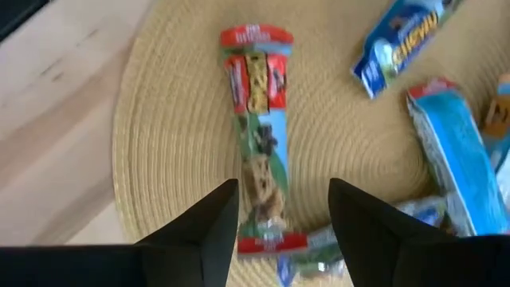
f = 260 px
(1) how should u move the fingers to reach the blue bar at (399, 44) (side, height, depth)
(Unit: centimetres) A rough figure will do. Format: JSON Use signs: + is right and down and forward.
Solution: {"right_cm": 7, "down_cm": -6, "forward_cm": 6}
(2) Q: lateral offset of the red-and-green bar at (259, 136) from the end effector's fingertips. (Unit: centimetres) A rough figure will do. Format: JSON Count right as positive.
Solution: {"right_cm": -1}
(3) Am I supposed to move up or down in my camera frame to point at the red-and-green bar at (259, 136)? Format: JSON
Solution: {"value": "up"}
(4) how far do the fingers have to go forward to get to the red-and-green bar at (259, 136)
(Unit: centimetres) A rough figure will do. Format: JSON
Solution: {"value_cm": 3}
